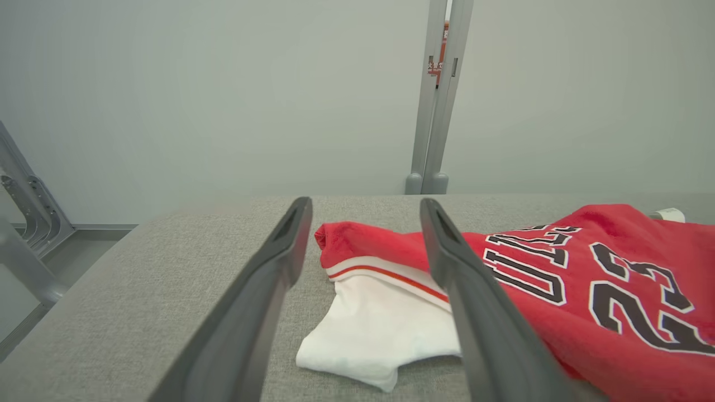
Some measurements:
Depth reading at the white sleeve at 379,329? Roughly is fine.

181 millimetres

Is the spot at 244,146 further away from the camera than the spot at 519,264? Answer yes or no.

yes

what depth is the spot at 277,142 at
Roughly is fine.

624 millimetres

